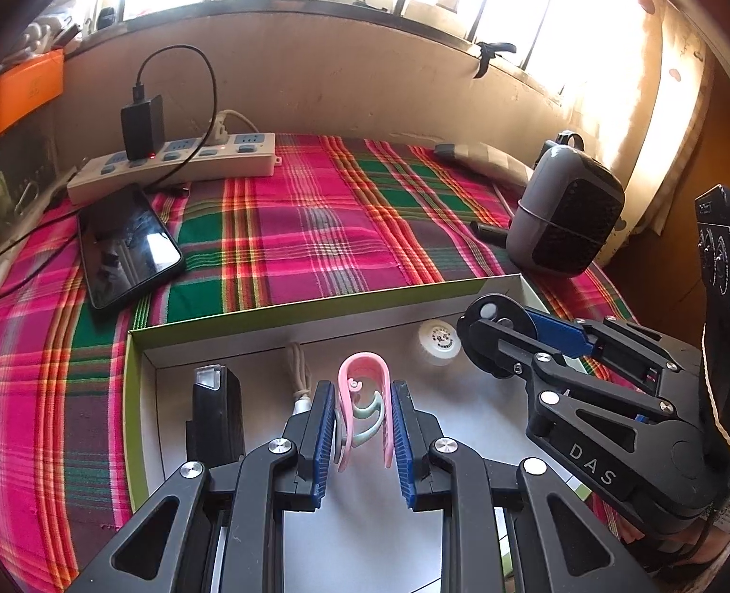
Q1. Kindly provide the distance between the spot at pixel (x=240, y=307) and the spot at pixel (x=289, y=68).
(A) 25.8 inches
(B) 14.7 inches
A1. B

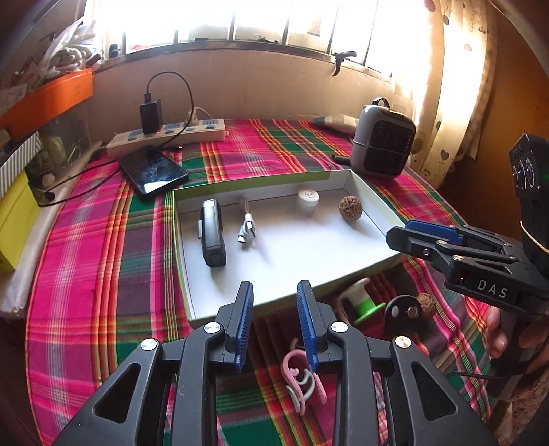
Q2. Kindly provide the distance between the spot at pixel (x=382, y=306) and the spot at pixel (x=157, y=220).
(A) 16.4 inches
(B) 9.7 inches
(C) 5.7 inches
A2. B

